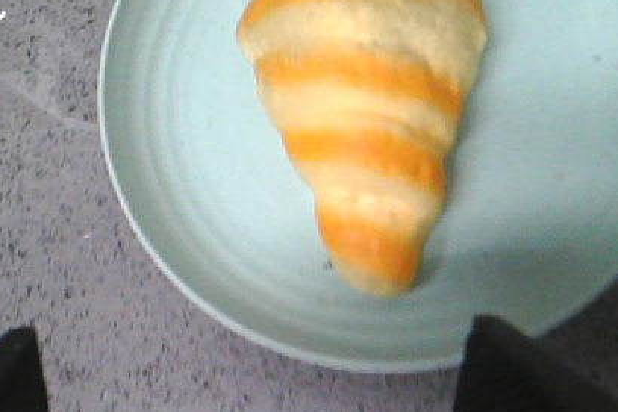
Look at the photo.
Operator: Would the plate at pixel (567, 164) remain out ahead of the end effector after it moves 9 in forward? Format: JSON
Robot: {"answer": false}
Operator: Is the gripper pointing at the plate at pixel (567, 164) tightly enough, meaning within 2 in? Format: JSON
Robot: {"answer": false}
